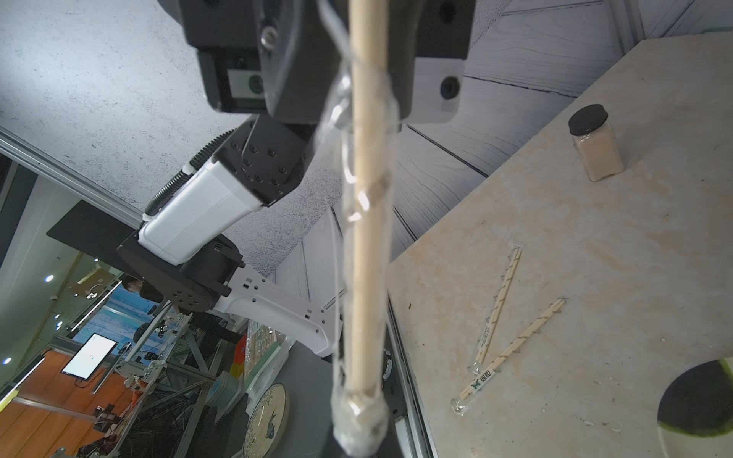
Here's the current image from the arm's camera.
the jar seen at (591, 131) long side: 10.5 centimeters
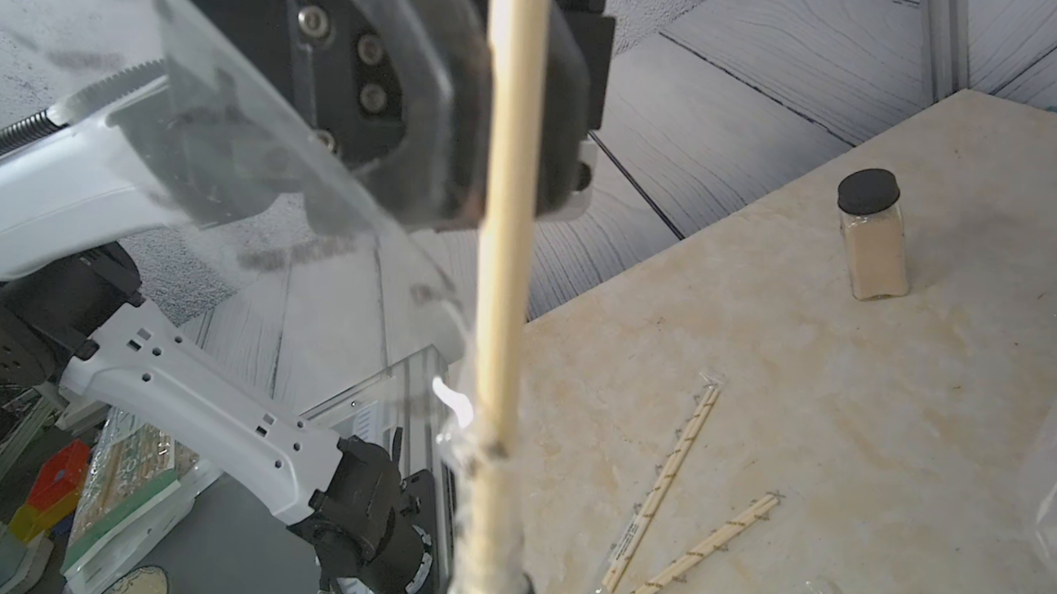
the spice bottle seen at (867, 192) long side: 10.8 centimeters
